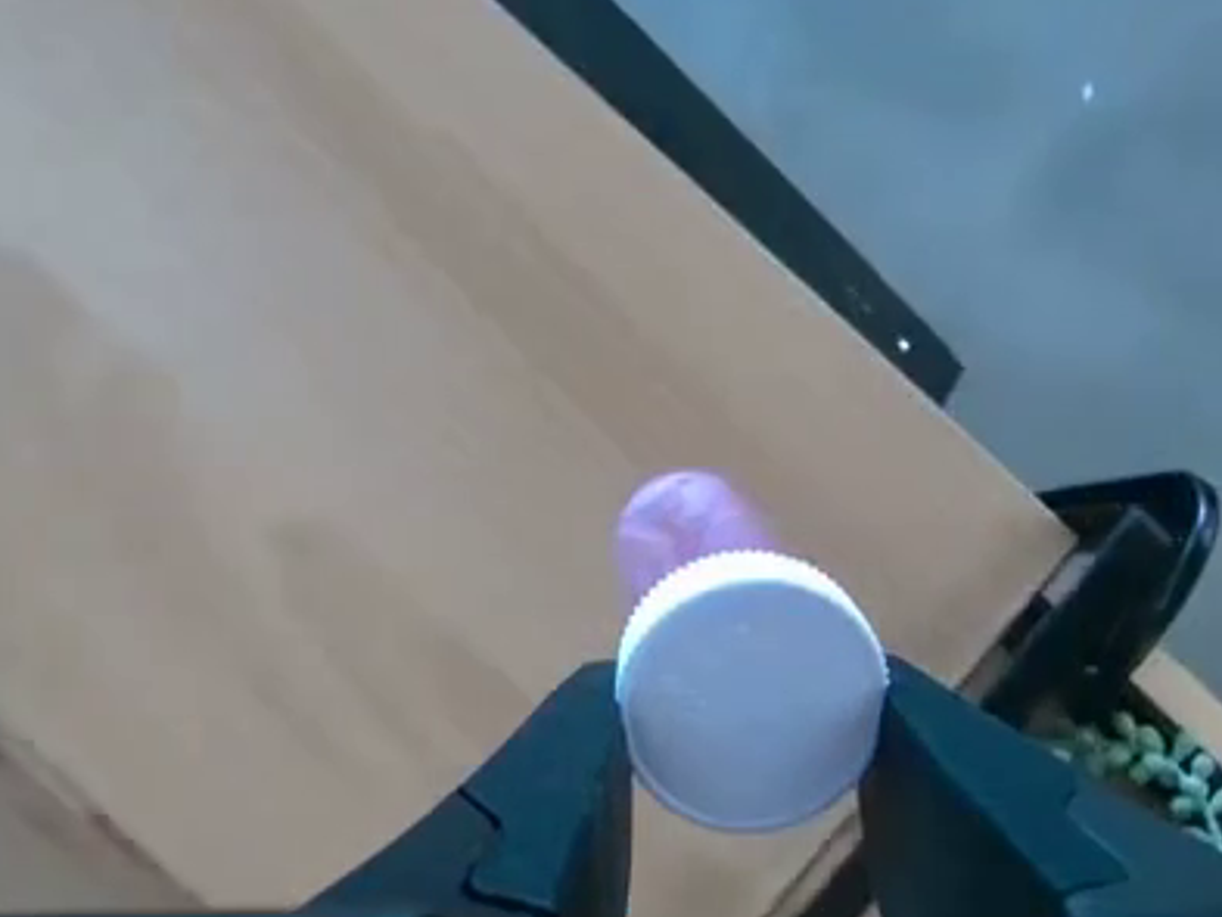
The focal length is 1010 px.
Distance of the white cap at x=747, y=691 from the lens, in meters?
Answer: Looks like 0.096 meters.
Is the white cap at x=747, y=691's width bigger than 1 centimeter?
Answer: yes
